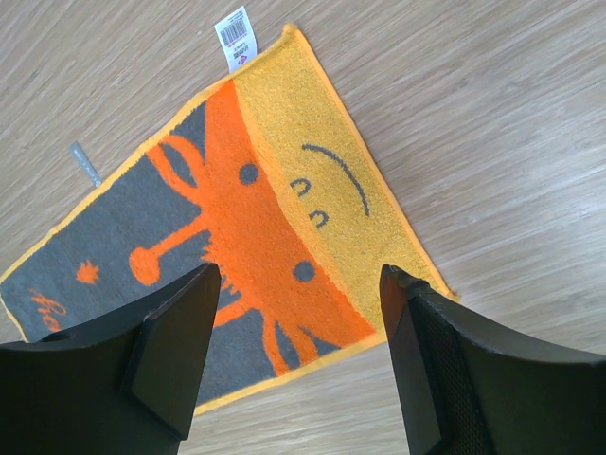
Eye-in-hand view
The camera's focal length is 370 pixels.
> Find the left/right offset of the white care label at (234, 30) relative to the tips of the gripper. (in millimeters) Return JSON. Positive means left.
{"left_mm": 54}
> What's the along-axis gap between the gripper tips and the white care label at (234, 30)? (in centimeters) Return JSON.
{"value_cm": 22.7}
